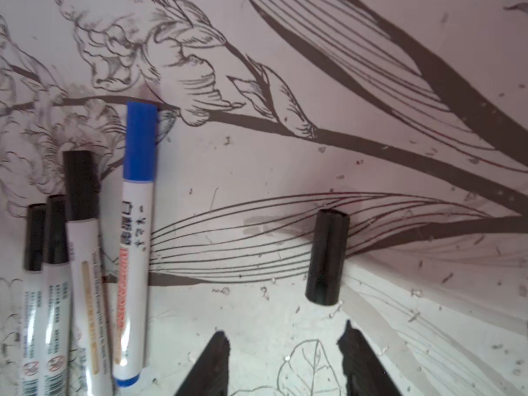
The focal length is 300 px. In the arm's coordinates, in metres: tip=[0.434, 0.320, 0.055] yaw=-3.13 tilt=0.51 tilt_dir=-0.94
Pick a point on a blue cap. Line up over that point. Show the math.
Blue cap: at (142, 142)
Spot straight below the gripper: (308, 295)
Gap right in the image ≈ -0.076 m
Gap up in the image ≈ 0.065 m
Image right, in the arm's axes = (cos(yaw), sin(yaw)) = (cos(-3.13), sin(-3.13)) = (-1.000, -0.012)
Image up, in the arm's axes = (-sin(yaw), cos(yaw)) = (0.012, -1.000)
Move = gap right × image right + gap up × image up = -0.076 × (-1.000, -0.012) + 0.065 × (0.012, -1.000) = (0.077, -0.064) m
New position = tip + move = (0.434, 0.320) + (0.077, -0.064) = (0.511, 0.256) m
Length of the move = √(0.077² + (-0.064)²) = 0.100 m
Lined up to begin with (within 0.02 m)? 0.100 ≥ 0.02, so no
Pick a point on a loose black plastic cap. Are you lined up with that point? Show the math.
Loose black plastic cap: at (326, 258)
Spot straight below the gripper: (308, 295)
Gap right in the image ≈ 0.010 m
Gap up in the image ≈ 0.021 m
Image right, in the arm's axes = (cos(yaw), sin(yaw)) = (cos(-3.13), sin(-3.13)) = (-1.000, -0.012)
Image up, in the arm's axes = (-sin(yaw), cos(yaw)) = (0.012, -1.000)
Move = gap right × image right + gap up × image up = 0.010 × (-1.000, -0.012) + 0.021 × (0.012, -1.000) = (-0.010, -0.021) m
New position = tip + move = (0.434, 0.320) + (-0.010, -0.021) = (0.424, 0.299) m
Length of the move = √((-0.010)² + (-0.021)²) = 0.023 m
Lined up (within 0.02 m)? 0.023 ≥ 0.02, so no
